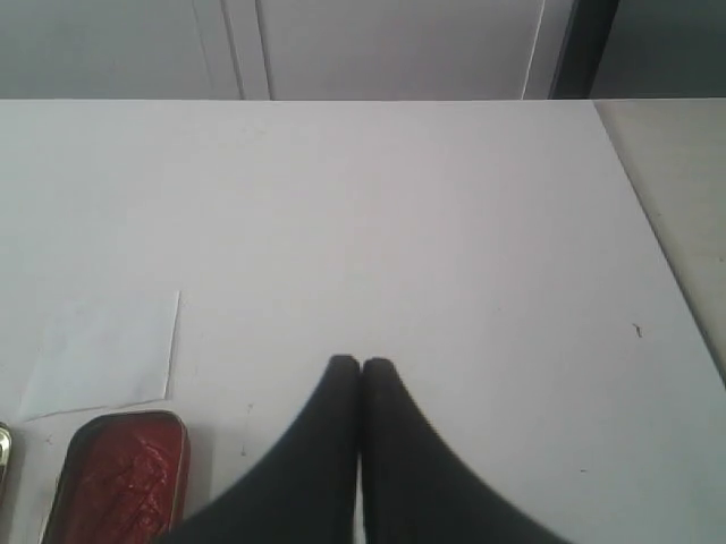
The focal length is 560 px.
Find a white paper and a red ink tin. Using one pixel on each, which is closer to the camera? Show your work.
White paper: pixel (103, 353), depth ≈ 48.0 cm
Red ink tin: pixel (119, 479), depth ≈ 40.2 cm
Depths: 40.2 < 48.0
Answer: red ink tin
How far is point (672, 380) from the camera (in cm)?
43.2
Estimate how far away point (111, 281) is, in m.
0.530
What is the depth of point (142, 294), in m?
0.518
